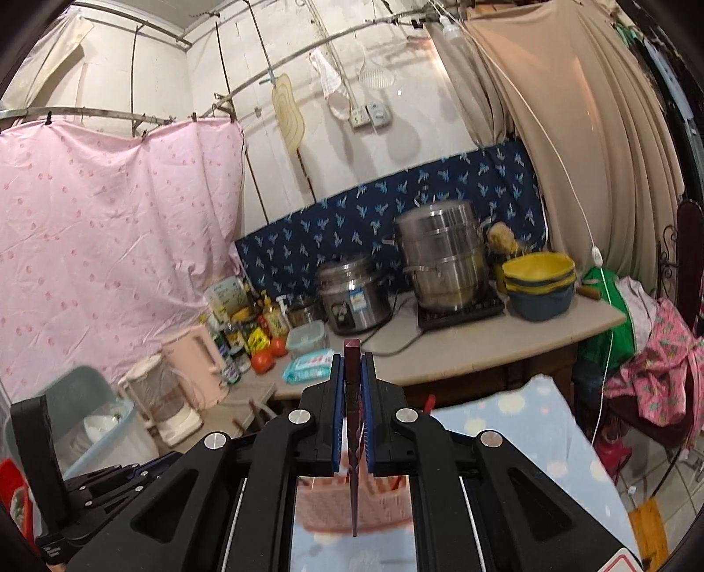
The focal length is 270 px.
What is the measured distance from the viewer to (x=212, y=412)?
683 mm

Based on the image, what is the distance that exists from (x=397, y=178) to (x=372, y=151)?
0.739 feet

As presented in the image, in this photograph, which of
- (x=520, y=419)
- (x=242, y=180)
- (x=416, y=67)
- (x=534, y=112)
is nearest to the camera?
(x=520, y=419)

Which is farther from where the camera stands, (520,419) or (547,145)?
(547,145)

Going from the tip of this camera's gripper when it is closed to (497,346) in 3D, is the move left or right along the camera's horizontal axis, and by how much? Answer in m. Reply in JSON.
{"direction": "right", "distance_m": 0.374}

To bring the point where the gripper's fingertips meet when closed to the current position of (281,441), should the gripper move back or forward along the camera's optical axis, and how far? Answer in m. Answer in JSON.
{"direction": "back", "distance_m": 0.067}

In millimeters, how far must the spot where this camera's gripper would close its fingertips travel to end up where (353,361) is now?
20

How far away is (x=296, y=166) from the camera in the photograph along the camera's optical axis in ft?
4.020

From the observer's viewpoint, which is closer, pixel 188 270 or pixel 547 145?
pixel 547 145

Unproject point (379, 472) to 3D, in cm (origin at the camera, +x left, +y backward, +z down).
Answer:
(-0.7, -6.2, 4.7)

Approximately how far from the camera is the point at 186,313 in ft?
3.151

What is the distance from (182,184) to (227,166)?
281mm

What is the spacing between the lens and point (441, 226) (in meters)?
0.739

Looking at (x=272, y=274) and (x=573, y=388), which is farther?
(x=272, y=274)

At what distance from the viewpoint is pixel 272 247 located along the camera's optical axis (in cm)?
128.2

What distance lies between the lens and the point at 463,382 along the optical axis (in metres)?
0.739

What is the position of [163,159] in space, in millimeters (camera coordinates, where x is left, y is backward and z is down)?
(841, -876, -602)

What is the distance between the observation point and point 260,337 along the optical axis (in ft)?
3.588

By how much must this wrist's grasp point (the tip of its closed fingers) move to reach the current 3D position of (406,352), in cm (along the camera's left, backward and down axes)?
(-15.0, -63.9, 12.7)

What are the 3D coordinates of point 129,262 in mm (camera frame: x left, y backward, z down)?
(778, -703, -115)

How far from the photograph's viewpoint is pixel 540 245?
2.870ft

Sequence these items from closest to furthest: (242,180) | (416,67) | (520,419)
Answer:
(520,419)
(416,67)
(242,180)

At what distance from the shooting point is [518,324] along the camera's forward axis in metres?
0.687

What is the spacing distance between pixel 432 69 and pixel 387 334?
1.252m

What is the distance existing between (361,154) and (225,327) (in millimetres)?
979

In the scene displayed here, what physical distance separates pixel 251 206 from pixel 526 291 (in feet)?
4.339

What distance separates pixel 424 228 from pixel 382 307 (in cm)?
36.0
